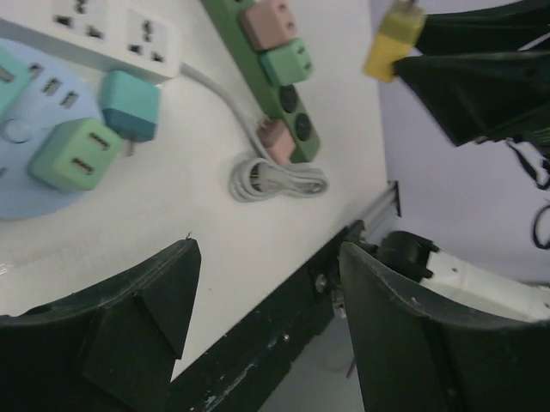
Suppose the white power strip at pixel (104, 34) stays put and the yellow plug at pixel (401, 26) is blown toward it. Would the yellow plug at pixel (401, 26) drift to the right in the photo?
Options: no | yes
no
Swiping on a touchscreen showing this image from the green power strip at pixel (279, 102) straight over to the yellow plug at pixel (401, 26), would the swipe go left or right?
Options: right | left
right
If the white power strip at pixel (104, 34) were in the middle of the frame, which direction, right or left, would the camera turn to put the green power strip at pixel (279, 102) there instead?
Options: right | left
right
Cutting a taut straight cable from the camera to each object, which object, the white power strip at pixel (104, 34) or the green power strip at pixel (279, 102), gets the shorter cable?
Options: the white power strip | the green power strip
the white power strip
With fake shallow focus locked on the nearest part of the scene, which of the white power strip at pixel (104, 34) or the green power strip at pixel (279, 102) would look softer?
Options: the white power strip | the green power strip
the green power strip
